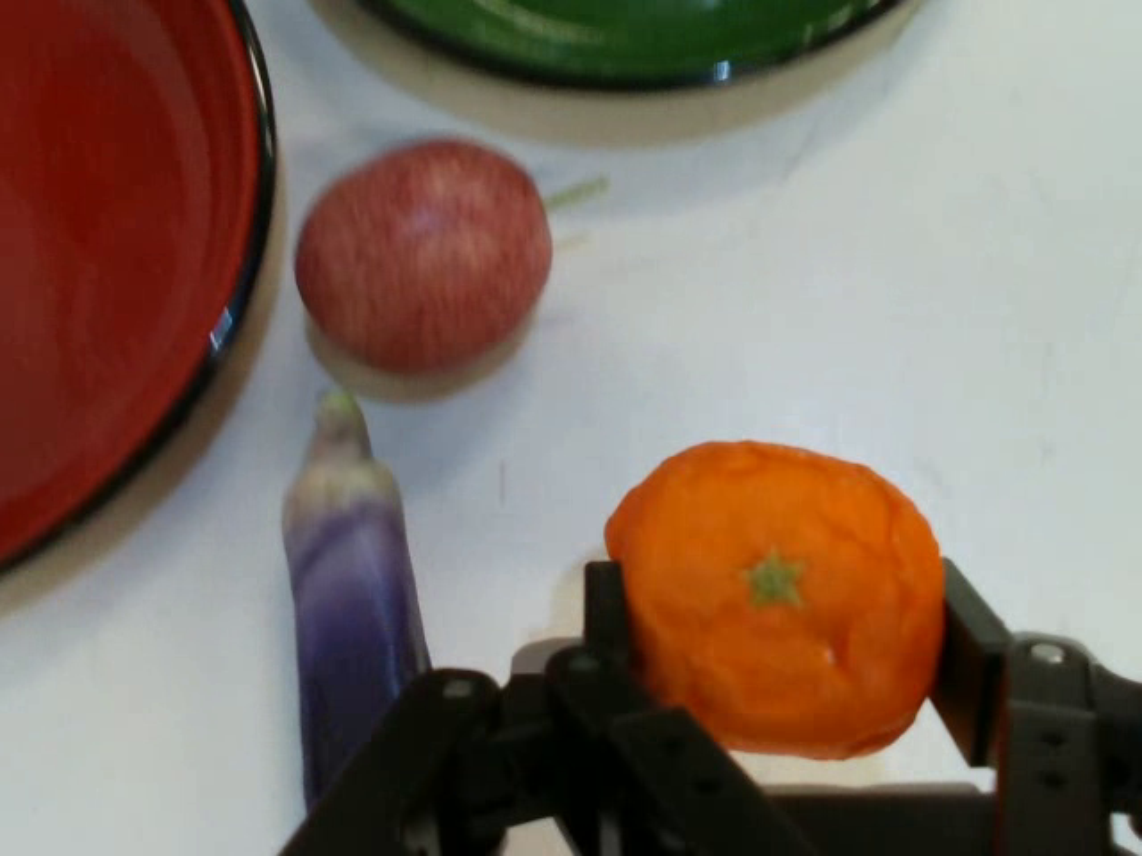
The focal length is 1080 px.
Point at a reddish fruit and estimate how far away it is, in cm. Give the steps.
Location: (422, 266)
Opposite edges: (311, 315), (542, 200)
Span in the image = sqrt((542 - 311)^2 + (315 - 200)^2) = 258 px
Real span ≈ 6.5 cm
Depth = focal length * real span / span in the image = 1080 * 6.5 / 258 = 27.2 cm
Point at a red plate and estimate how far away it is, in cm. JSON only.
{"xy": [136, 111], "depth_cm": 32.0}
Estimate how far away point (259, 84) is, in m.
0.292
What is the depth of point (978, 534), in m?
0.291
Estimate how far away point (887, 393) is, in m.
0.300
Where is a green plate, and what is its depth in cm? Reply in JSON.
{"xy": [577, 43], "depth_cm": 31.8}
